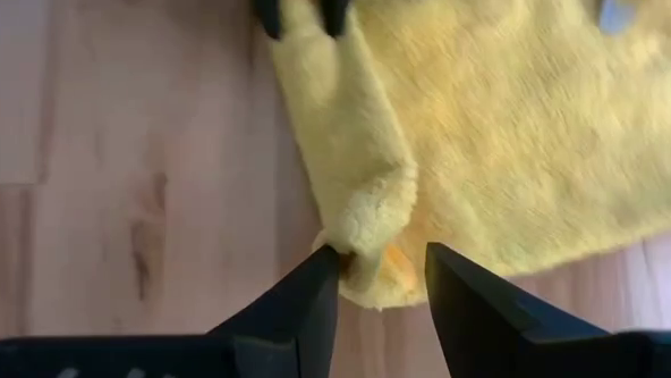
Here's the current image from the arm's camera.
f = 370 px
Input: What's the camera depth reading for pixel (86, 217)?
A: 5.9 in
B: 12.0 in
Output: A
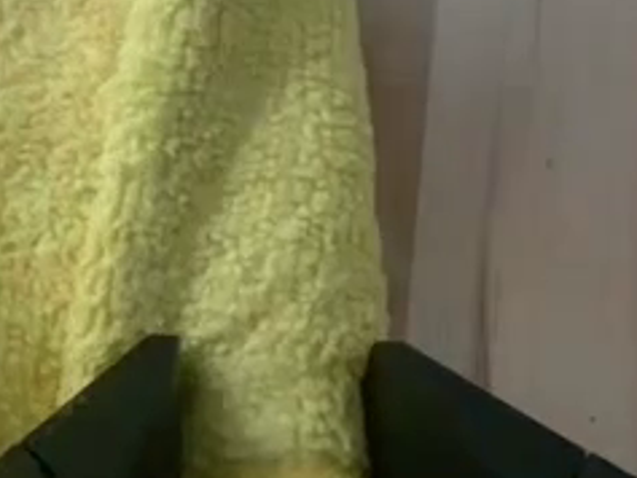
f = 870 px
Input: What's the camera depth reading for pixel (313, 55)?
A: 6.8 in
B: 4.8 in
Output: B
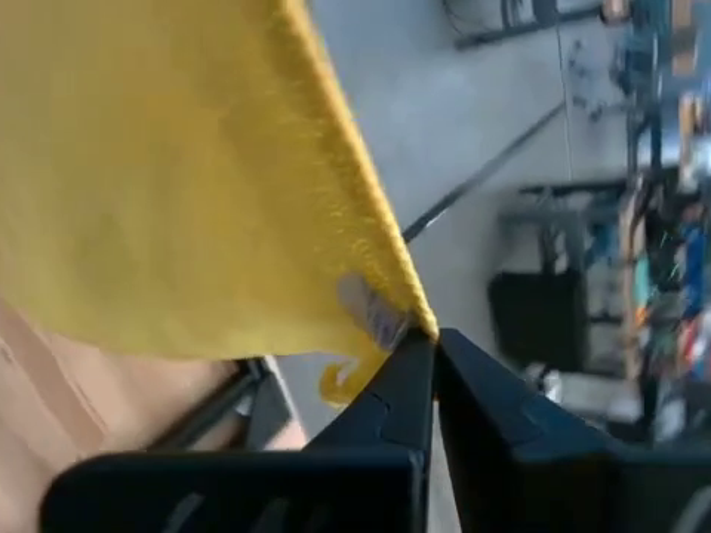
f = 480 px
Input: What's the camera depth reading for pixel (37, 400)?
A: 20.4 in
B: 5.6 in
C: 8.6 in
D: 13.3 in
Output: D
